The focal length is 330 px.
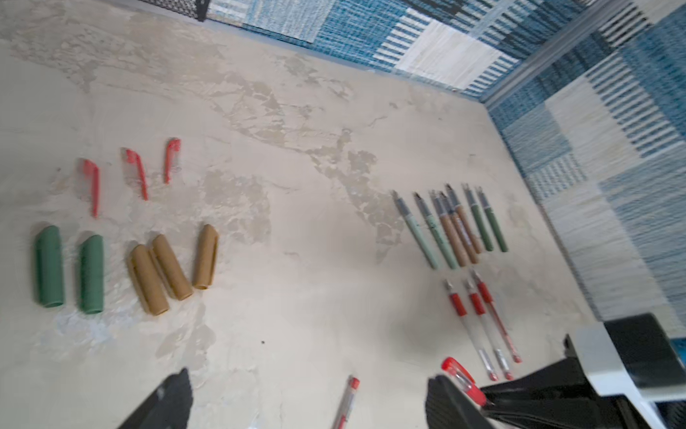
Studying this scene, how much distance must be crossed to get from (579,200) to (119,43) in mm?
913

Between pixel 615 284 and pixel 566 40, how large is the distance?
507mm

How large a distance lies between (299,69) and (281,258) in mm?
304

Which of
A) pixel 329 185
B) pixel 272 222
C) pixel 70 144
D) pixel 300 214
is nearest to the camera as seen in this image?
pixel 70 144

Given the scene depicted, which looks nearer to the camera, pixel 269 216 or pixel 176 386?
pixel 176 386

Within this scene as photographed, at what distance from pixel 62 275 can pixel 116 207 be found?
0.07m

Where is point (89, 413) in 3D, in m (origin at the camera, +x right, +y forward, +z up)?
(-0.179, 0.215, -0.131)

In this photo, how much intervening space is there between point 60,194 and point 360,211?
1.088 ft

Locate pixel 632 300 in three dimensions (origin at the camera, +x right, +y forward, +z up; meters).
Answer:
(0.579, 0.737, -0.162)

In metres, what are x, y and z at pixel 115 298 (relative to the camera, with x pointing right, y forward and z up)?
(-0.186, 0.249, -0.064)

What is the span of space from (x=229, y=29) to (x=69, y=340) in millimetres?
414

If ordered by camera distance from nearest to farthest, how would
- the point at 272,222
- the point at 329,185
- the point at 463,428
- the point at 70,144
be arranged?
the point at 463,428 → the point at 70,144 → the point at 272,222 → the point at 329,185

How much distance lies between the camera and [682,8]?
665mm

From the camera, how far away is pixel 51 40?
0.30 meters

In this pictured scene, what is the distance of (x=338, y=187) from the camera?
45.2cm

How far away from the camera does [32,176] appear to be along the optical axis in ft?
0.81

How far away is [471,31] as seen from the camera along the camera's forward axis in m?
0.70

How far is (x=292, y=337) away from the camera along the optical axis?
0.33 m

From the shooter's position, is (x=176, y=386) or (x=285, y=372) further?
(x=285, y=372)

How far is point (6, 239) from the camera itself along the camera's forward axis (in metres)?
0.22

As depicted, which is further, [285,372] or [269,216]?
[269,216]

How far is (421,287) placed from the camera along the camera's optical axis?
465 mm

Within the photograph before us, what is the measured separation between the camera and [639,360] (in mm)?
209
